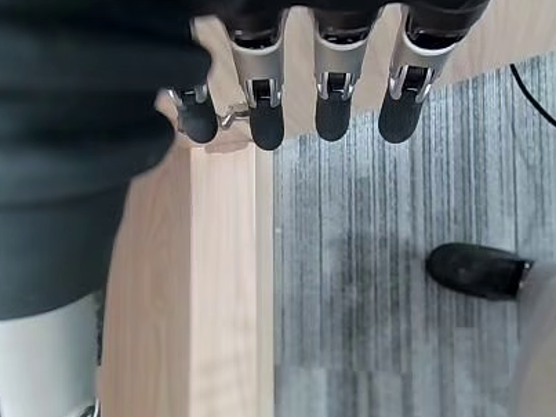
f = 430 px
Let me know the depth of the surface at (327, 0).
I'd say 9.4 cm.
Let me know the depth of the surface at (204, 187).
I'd say 66.8 cm.
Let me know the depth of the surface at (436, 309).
I'd say 60.9 cm.
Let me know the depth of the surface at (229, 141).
I'd say 62.6 cm.
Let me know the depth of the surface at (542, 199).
I'd say 59.1 cm.
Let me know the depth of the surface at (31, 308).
I'd say 5.7 cm.
